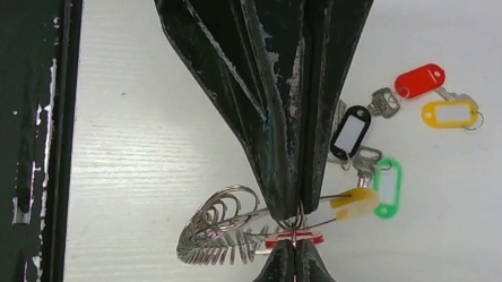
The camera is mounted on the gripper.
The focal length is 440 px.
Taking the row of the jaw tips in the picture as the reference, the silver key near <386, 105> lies above it.
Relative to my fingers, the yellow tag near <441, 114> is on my right.
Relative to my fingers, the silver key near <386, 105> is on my right.
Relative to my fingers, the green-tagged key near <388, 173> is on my right.
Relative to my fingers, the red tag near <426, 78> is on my right.
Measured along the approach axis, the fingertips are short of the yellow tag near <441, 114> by 20.4 cm.
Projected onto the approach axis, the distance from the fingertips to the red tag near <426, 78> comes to 22.9 cm.
